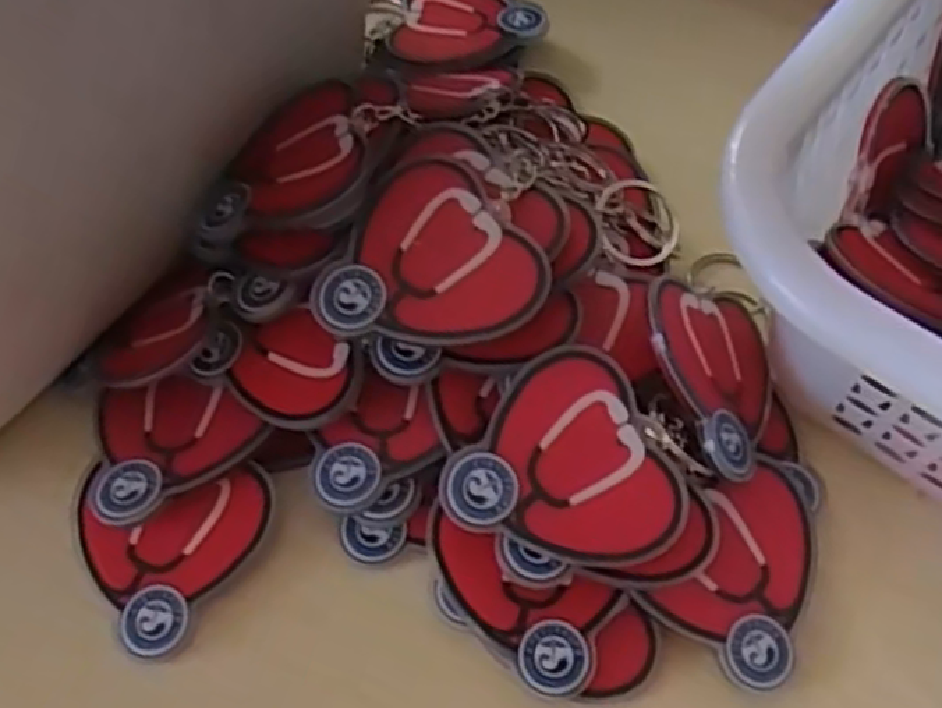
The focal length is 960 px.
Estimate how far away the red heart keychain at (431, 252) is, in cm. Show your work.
Edges: (314, 283), (551, 283)
Physical size ~ 5.9 cm
Size in pixels = 551 - 314 = 237 px
Distance = focal length * physical size / size in pixels = 960 * 5.9 / 237 = 23.9 cm
